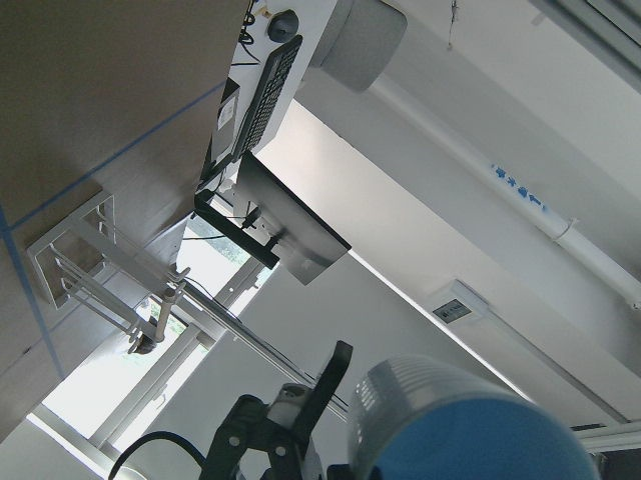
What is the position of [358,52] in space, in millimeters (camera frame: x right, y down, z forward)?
(163, -837, 2045)

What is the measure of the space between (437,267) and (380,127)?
84.5cm

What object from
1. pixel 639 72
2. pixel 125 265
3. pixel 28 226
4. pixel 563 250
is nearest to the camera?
pixel 639 72

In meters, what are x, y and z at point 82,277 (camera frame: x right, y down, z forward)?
(-0.330, 0.048, 0.645)

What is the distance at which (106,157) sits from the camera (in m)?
0.596

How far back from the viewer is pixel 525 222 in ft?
8.304

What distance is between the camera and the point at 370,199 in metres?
2.560

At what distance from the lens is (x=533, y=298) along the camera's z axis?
2.402 meters

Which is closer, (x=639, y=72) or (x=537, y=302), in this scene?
(x=639, y=72)

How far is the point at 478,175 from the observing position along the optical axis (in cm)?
246.1

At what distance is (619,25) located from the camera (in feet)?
1.356

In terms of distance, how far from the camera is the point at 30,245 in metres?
0.583

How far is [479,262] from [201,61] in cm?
208.3

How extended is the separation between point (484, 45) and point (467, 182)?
0.699 meters

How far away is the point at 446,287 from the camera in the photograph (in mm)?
2665

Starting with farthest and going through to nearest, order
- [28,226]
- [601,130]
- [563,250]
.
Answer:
[563,250] → [601,130] → [28,226]

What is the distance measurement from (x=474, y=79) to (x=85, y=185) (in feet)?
7.788

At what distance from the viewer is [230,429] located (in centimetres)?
23.3

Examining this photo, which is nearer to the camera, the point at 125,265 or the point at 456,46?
the point at 125,265

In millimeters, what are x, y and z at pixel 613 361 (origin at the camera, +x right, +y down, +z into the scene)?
(1512, 615, 2399)

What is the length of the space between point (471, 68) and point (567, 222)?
0.960 m

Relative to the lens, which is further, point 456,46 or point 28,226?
point 456,46

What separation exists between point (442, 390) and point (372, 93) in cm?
245.8
